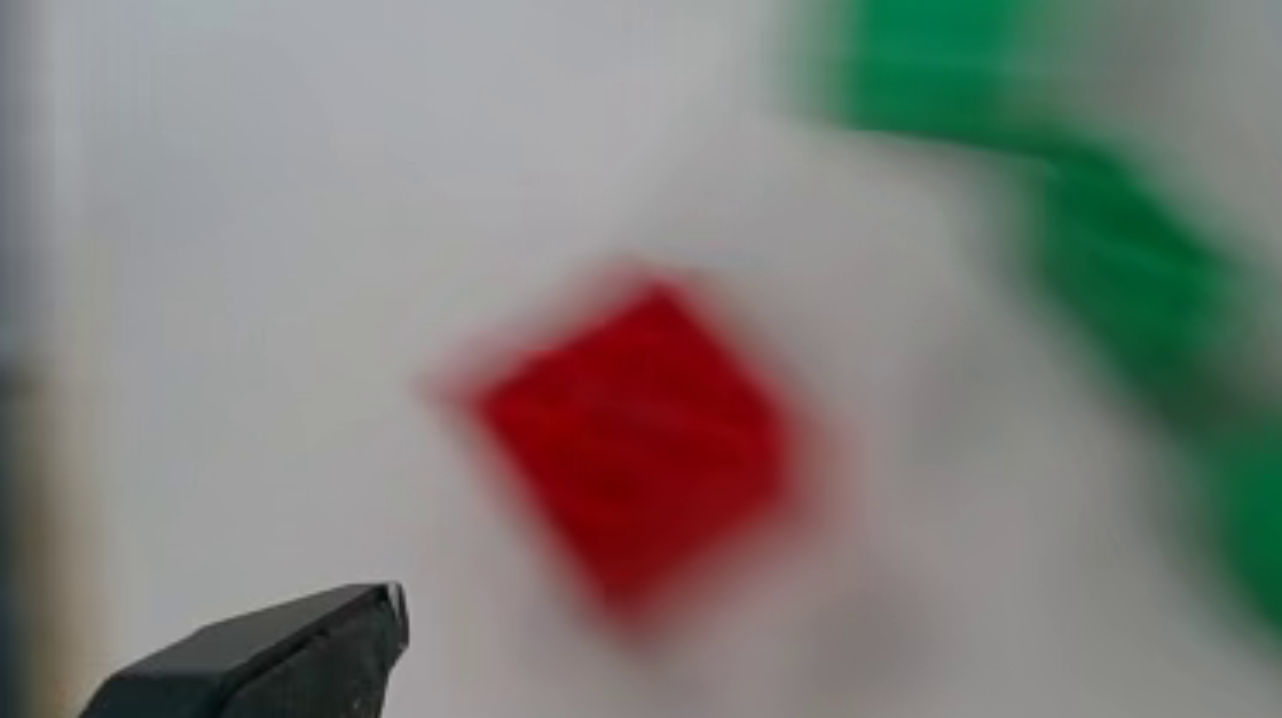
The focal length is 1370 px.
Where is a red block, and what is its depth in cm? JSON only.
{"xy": [641, 438], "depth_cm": 15.8}
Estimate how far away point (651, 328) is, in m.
0.165
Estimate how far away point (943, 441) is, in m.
0.175
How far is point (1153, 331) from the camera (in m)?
0.176
